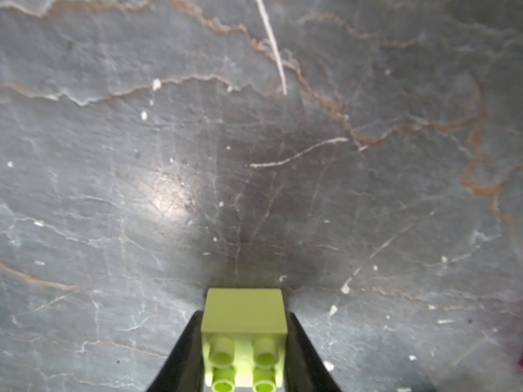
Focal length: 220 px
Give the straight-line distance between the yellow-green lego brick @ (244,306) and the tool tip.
That's about 1.3 cm.
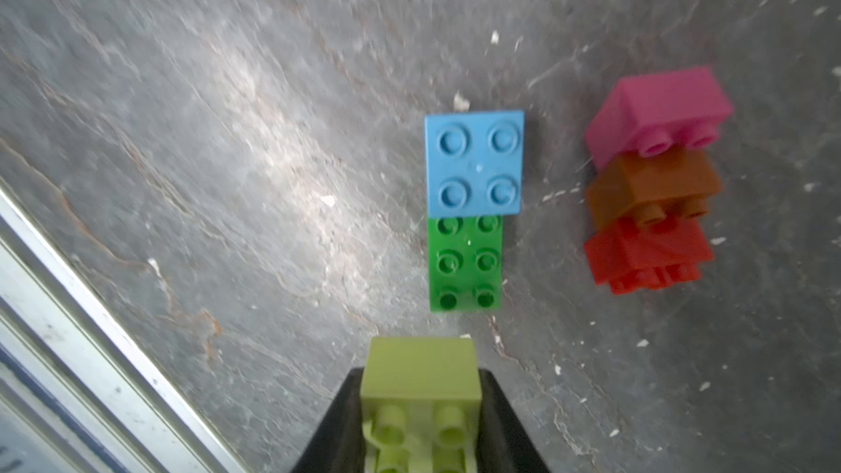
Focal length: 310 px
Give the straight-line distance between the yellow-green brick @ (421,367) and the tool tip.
That's about 1.4 cm.
